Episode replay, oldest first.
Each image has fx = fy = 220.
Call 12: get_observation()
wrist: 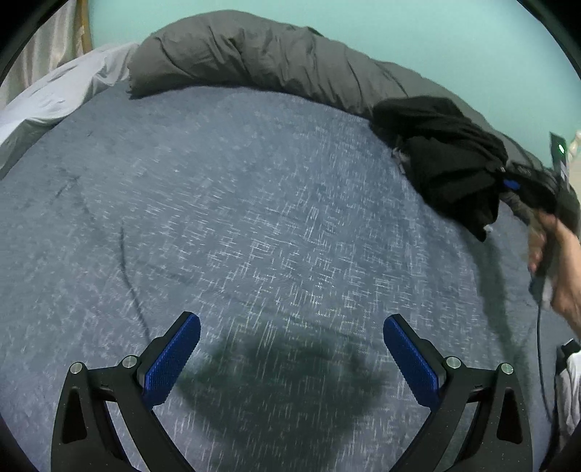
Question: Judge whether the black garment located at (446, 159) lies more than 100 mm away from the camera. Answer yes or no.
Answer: yes

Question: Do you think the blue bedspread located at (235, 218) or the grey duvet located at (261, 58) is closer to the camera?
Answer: The blue bedspread.

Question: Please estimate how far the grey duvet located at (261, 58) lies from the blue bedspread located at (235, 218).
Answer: I get 418 mm.

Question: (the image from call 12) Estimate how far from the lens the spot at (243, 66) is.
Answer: Around 387 mm.

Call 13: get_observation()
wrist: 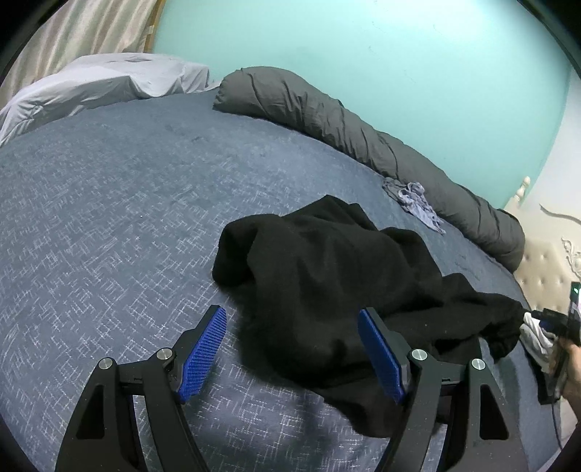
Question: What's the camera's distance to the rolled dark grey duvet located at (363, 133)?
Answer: The depth is 786 mm.

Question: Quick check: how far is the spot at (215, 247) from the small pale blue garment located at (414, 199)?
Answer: I'd say 742 mm.

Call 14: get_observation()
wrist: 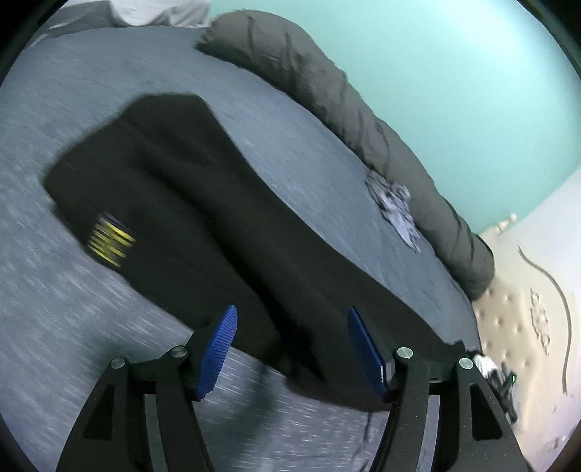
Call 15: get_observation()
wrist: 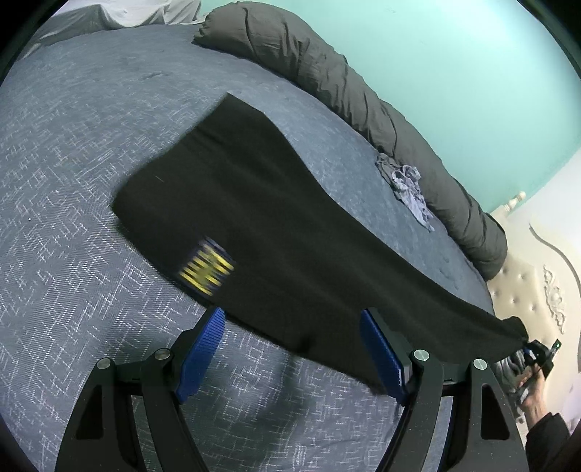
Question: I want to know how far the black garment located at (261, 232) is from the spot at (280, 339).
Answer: Somewhere around 99 mm.

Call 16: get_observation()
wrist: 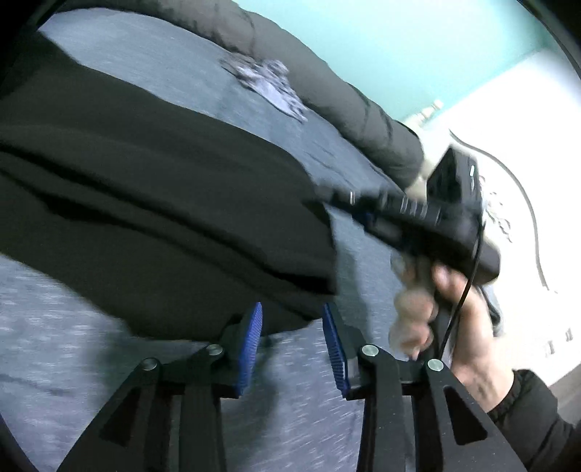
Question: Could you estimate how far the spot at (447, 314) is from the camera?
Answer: Roughly 159 mm from the viewpoint.

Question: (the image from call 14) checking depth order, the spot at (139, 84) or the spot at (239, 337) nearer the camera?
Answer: the spot at (239, 337)

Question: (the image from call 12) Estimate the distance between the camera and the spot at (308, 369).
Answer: Close to 173 mm.

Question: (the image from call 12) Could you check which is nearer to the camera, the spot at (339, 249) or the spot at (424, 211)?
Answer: The spot at (339, 249), I think.

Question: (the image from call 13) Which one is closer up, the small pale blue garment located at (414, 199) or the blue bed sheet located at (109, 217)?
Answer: Should be the blue bed sheet.

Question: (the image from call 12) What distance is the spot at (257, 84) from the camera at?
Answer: It's 429 mm away.

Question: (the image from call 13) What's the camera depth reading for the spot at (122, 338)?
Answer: 130 mm from the camera.

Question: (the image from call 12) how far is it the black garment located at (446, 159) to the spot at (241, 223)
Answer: They're about 352 mm apart.

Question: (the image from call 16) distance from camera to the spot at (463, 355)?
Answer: Roughly 149 mm from the viewpoint.

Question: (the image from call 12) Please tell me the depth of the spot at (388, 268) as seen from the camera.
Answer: About 248 mm.

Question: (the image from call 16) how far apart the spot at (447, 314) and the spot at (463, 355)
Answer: That's roughly 48 mm.

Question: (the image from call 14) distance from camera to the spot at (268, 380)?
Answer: Close to 177 mm.

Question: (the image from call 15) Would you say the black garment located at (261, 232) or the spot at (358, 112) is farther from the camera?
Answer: the spot at (358, 112)

